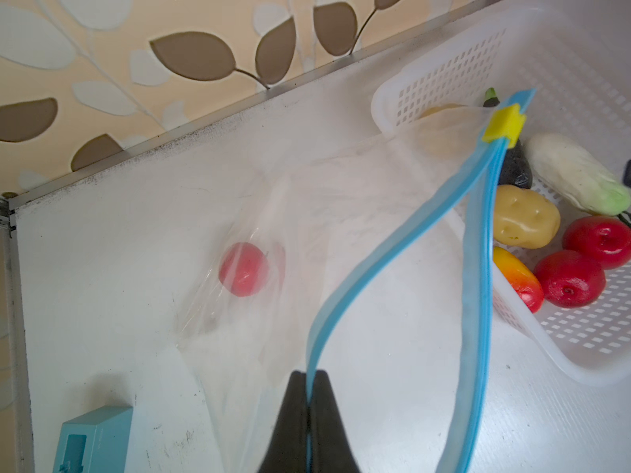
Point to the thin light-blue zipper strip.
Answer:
[366,262]

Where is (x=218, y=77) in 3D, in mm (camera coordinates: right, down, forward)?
(-157, -239, 419)

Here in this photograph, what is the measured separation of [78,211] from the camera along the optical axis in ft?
1.387

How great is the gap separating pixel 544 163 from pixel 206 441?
549 millimetres

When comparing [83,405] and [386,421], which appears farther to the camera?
[83,405]

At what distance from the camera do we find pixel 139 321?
37.2 centimetres

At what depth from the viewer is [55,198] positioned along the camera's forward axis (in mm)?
432

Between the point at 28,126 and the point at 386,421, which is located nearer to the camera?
the point at 386,421

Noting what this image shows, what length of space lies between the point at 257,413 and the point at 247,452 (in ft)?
0.139

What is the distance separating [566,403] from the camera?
1.036ft

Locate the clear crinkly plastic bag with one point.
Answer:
(280, 213)

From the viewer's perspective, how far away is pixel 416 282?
1.186 feet

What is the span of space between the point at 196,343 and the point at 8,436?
31.6 centimetres

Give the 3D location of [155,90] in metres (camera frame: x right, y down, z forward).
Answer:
(-0.245, -0.209, 0.396)

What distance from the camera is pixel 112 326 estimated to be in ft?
1.224

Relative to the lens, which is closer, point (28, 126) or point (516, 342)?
point (516, 342)

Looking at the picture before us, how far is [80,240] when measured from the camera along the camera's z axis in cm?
41.0

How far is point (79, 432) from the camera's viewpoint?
29.0 centimetres

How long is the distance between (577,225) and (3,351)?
83.8 cm
